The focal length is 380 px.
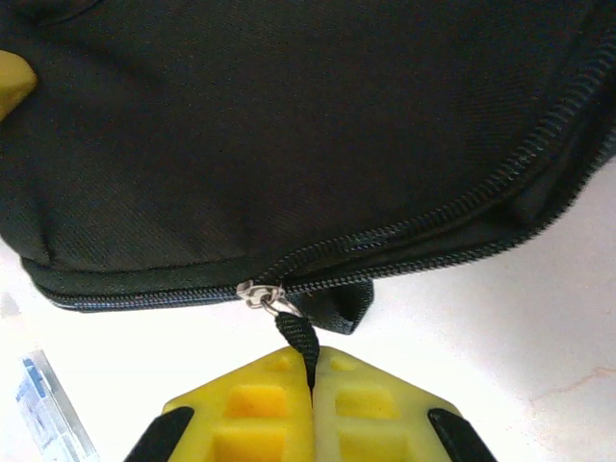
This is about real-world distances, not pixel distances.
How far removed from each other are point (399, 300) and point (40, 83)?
0.199m

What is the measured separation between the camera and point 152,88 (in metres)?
0.164

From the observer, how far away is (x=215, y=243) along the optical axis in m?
0.132

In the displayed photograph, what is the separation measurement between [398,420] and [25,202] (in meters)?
0.167

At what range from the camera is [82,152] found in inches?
6.21

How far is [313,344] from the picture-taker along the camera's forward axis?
89mm

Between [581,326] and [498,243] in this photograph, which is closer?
[498,243]

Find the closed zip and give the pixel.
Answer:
(145, 300)

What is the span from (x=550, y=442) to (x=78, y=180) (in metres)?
0.224

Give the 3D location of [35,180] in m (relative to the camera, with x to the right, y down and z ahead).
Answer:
(-0.114, -0.021, 0.158)

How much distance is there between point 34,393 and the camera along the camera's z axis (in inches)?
12.99

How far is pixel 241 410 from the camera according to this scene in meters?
0.071

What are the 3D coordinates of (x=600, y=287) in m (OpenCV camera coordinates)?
(0.115, 0.023, 0.146)

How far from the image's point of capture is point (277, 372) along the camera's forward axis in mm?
77

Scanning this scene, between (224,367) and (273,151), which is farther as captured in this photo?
(224,367)

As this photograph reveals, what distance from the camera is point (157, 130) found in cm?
15.5

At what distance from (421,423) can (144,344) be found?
0.833 feet

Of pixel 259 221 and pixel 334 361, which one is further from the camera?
pixel 259 221
